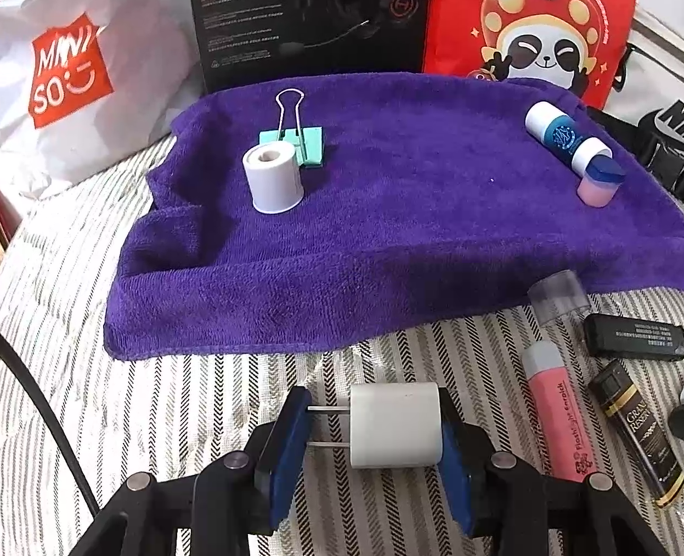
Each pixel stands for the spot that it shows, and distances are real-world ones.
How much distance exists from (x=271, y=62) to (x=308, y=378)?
27.9cm

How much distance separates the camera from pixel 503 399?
0.386ft

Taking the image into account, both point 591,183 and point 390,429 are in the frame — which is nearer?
point 390,429

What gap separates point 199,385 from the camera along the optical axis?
129 mm

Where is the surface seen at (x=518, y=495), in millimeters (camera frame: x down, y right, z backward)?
(48, 39, -56)

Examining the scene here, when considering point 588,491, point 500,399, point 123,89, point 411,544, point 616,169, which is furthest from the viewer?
point 123,89

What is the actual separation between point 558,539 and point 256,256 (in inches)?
7.30

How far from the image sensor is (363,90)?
9.70 inches

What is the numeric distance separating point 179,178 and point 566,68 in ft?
1.213

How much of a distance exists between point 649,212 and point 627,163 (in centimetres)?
4.7

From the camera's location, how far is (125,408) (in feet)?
0.397

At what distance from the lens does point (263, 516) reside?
6.1 cm

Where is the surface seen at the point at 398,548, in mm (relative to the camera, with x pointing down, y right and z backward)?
(91, 18, -86)

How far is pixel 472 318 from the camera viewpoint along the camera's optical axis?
141 millimetres

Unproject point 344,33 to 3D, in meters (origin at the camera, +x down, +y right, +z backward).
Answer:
(-0.222, -0.003, -0.247)

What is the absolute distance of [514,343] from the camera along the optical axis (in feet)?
0.434

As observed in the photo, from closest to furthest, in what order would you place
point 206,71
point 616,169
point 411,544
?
point 411,544 → point 616,169 → point 206,71

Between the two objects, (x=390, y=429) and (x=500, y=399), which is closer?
(x=390, y=429)

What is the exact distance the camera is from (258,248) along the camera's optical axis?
6.64 inches

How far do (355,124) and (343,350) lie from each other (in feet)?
0.613

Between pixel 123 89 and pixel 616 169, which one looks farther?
pixel 123 89

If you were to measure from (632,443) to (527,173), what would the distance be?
0.612 feet

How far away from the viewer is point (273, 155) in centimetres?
17.4
